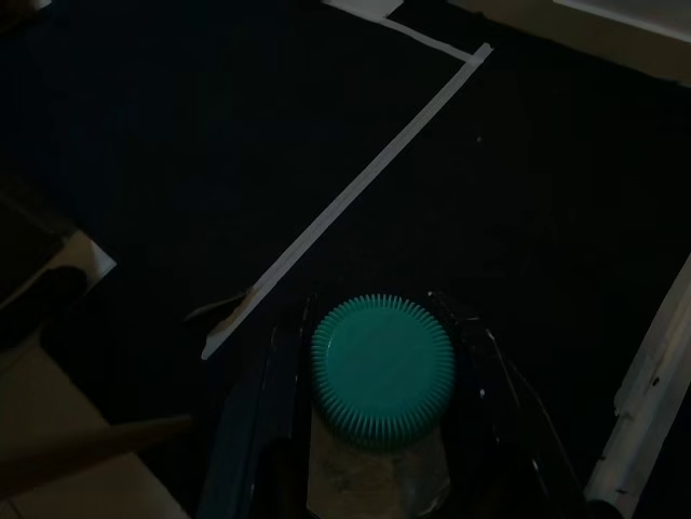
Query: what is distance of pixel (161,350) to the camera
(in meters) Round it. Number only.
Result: 0.86
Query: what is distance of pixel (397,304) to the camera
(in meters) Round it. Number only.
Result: 0.09
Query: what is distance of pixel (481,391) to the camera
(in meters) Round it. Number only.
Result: 0.08
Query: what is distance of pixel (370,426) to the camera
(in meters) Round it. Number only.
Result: 0.07
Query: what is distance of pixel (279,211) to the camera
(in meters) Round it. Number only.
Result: 0.99
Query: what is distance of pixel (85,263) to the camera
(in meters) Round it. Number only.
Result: 0.98
